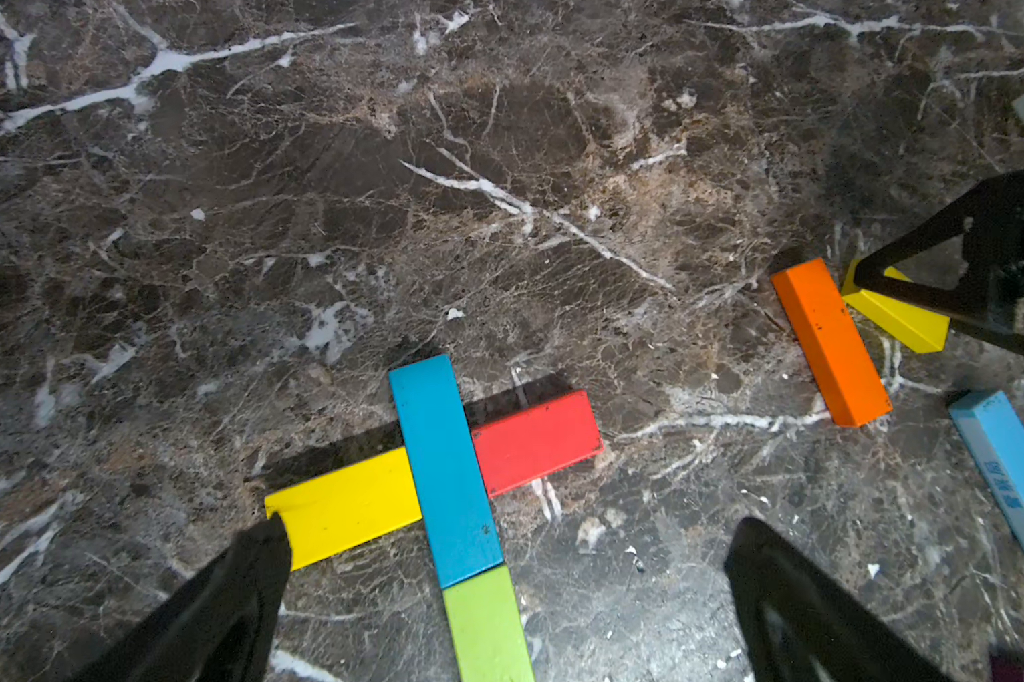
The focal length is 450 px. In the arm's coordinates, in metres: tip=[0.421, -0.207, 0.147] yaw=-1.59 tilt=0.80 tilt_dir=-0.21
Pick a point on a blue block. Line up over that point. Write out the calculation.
Blue block: pixel (446, 475)
Where the gripper would land: (452, 486)
Error right in the picture ≈ -0.003 m
Error up in the picture ≈ 0.005 m
Picture right, in the arm's axes = (cos(yaw), sin(yaw)) = (cos(-1.59), sin(-1.59)) = (-0.019, -1.000)
Picture up, in the arm's axes = (-sin(yaw), cos(yaw)) = (1.000, -0.019)
Move = error right × picture right + error up × picture up = -0.003 × (-0.019, -1.000) + 0.005 × (1.000, -0.019) = (0.005, 0.003) m
Goal = tip + move = (0.421, -0.207) + (0.005, 0.003) = (0.426, -0.204) m
Distance to move = √(0.005² + 0.003²) = 0.006 m
Lined up before the move (within 0.02 m)? 0.006 < 0.02, so yes
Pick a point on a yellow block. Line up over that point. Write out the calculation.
Yellow block: pixel (343, 508)
Where the gripper would land: (452, 486)
Error right in the picture ≈ -0.046 m
Error up in the picture ≈ -0.007 m
Picture right, in the arm's axes = (cos(yaw), sin(yaw)) = (cos(-1.59), sin(-1.59)) = (-0.019, -1.000)
Picture up, in the arm's axes = (-sin(yaw), cos(yaw)) = (1.000, -0.019)
Move = error right × picture right + error up × picture up = -0.046 × (-0.019, -1.000) + (-0.007) × (1.000, -0.019) = (-0.006, 0.046) m
Goal = tip + move = (0.421, -0.207) + (-0.006, 0.046) = (0.415, -0.161) m
Distance to move = √((-0.006)² + 0.046²) = 0.046 m
Lined up before the move (within 0.02 m)? 0.046 ≥ 0.02, so no
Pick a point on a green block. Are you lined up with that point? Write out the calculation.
Green block: pixel (494, 664)
Where the gripper would land: (452, 486)
Error right in the picture ≈ 0.019 m
Error up in the picture ≈ -0.066 m
Picture right, in the arm's axes = (cos(yaw), sin(yaw)) = (cos(-1.59), sin(-1.59)) = (-0.019, -1.000)
Picture up, in the arm's axes = (-sin(yaw), cos(yaw)) = (1.000, -0.019)
Move = error right × picture right + error up × picture up = 0.019 × (-0.019, -1.000) + (-0.066) × (1.000, -0.019) = (-0.066, -0.018) m
Goal = tip + move = (0.421, -0.207) + (-0.066, -0.018) = (0.355, -0.225) m
Distance to move = √((-0.066)² + (-0.018)²) = 0.068 m
Lined up (within 0.02 m)? 0.068 ≥ 0.02, so no
